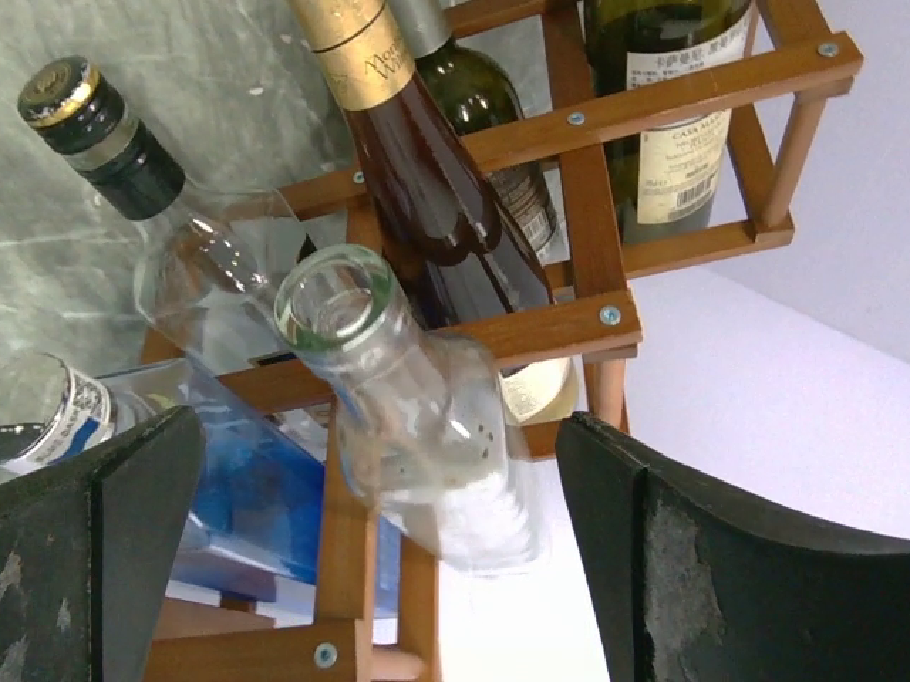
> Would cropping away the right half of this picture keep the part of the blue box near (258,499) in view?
yes
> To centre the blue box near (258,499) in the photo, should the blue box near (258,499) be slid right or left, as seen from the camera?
right
